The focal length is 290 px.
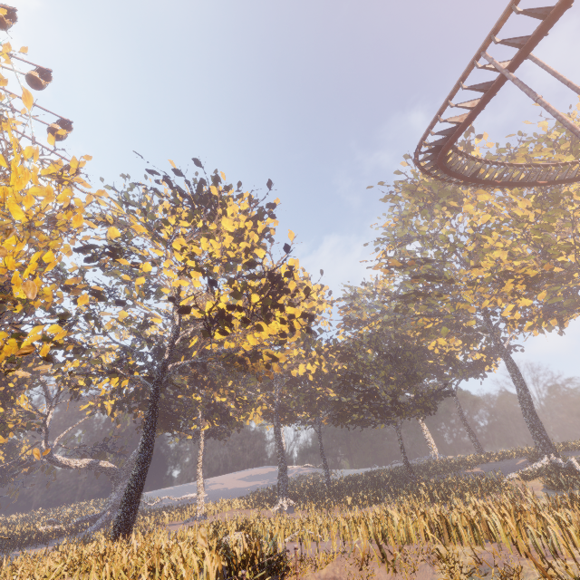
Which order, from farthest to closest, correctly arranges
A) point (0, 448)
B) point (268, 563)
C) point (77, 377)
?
point (0, 448), point (77, 377), point (268, 563)

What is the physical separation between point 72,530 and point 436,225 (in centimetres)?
6402

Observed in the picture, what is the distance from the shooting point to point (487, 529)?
456 inches

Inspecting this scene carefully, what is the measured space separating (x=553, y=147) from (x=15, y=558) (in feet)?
193

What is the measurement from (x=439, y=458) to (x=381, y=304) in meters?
29.8

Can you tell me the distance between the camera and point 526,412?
102 ft

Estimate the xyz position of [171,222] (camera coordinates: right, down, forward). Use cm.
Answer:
(-1069, -610, 2622)

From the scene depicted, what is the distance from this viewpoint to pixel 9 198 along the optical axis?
1075 centimetres

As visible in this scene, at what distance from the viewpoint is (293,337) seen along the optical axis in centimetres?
2877

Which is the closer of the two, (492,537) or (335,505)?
(492,537)

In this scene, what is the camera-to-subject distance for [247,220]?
1216 inches

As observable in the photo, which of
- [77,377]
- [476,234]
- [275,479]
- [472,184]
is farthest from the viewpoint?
[275,479]

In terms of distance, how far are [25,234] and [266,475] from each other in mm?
85428

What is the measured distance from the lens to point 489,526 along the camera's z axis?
39.2 feet

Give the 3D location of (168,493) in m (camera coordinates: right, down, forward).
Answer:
(-30.21, 50.42, 71.88)

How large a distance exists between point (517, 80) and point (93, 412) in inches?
2434

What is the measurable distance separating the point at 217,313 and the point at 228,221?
924 centimetres

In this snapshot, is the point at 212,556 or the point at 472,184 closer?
the point at 212,556

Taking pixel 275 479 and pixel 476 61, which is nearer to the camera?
pixel 476 61

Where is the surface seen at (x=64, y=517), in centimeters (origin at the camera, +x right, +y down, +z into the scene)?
(-3766, 3812, 4850)

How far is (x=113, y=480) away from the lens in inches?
1767

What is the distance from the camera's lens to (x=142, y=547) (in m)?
14.0

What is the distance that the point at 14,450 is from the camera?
53781 mm
